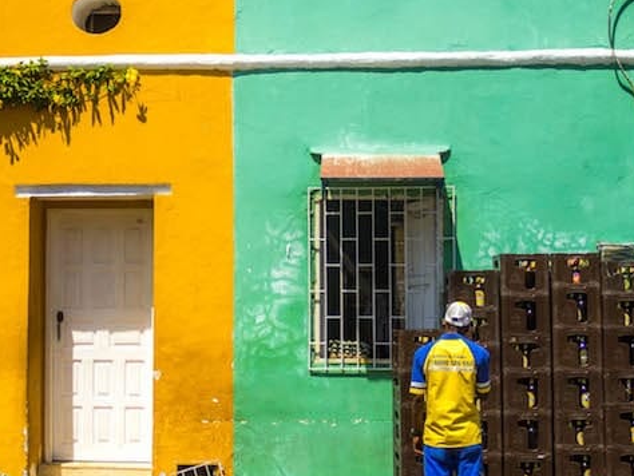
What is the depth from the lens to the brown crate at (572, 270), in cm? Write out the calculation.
Edge pixels: (550, 270), (600, 270)
Actual size across the view ≈ 37.7 cm
Size in pixels = 600 − 550 = 50 px
Focal length ≈ 1070 px
Depth = focal length × actual size ÷ size in pixels = 1070 × 37.7 ÷ 50 = 806.8 cm
